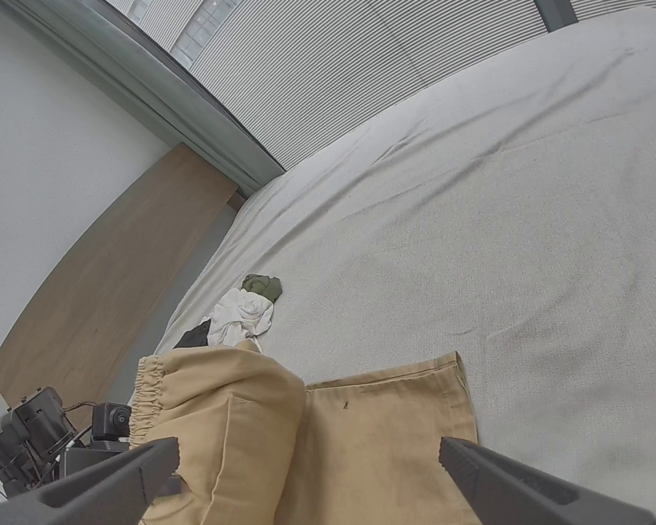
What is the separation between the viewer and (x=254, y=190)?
4.674ft

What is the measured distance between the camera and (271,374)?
8.07 inches

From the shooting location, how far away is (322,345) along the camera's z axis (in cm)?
38.0

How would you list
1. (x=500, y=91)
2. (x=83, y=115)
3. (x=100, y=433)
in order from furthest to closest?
(x=83, y=115) > (x=500, y=91) > (x=100, y=433)

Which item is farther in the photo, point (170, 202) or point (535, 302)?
point (170, 202)

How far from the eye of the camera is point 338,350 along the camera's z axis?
352 mm

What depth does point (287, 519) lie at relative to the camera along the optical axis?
0.215 metres

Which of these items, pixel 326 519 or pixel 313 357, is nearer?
pixel 326 519

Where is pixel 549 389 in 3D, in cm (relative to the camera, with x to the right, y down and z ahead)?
(17.9, 9.2, 17.1)

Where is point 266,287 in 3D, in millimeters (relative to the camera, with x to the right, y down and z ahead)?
(-126, 50, 558)

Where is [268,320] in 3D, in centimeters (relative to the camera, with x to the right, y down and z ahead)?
(-11.2, 10.9, 50.8)

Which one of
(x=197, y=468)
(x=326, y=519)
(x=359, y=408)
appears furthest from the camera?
(x=359, y=408)

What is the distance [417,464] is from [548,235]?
10.56 inches

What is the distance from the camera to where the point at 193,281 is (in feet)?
3.557

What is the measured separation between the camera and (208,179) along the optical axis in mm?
1317

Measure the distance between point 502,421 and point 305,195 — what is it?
0.781 meters

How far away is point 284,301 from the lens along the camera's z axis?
0.524 metres

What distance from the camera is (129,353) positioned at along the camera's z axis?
79.7cm

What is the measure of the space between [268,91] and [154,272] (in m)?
0.925

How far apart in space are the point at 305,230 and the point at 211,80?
3.483 feet

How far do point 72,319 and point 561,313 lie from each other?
1187 mm

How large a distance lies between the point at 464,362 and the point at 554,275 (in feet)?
0.407

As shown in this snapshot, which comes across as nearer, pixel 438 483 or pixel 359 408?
pixel 438 483
